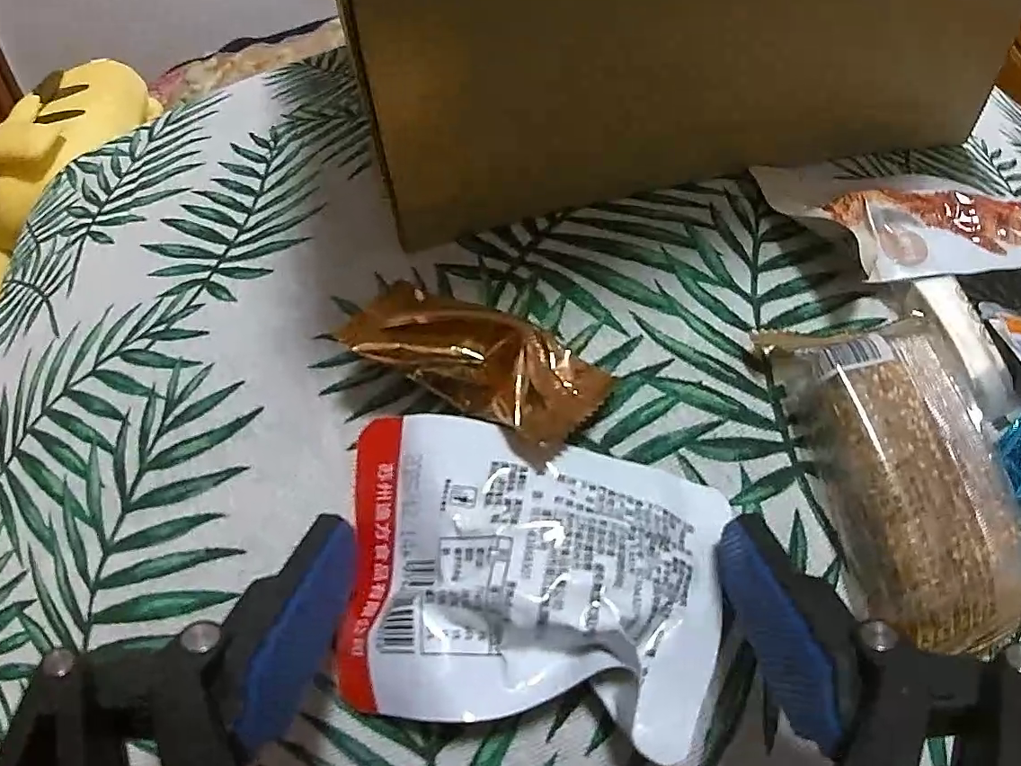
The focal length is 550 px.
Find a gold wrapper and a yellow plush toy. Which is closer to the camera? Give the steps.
Gold wrapper: pixel (492, 364), depth ≈ 12.8 cm
Yellow plush toy: pixel (103, 100), depth ≈ 57.5 cm
Depths: 12.8 < 57.5
Closer to the camera: gold wrapper
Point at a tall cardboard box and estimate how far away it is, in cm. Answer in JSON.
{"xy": [578, 15], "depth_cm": 11.9}
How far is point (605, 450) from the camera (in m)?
0.13
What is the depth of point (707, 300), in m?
0.16
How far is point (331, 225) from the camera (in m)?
0.18
